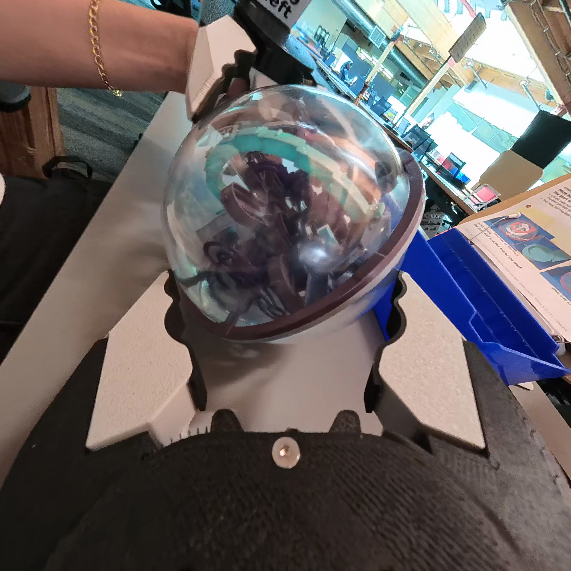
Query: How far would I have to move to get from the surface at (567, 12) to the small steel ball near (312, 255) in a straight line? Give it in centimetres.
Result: Close to 672.5 centimetres.
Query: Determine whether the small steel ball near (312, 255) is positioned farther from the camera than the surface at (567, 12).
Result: no
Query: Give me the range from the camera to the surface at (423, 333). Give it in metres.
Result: I'd say 0.084 metres.
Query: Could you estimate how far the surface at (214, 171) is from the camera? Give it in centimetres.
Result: 11.0 centimetres.
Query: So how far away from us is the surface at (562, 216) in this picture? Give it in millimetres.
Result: It's about 390 millimetres away.
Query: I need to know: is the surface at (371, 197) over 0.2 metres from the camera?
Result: no
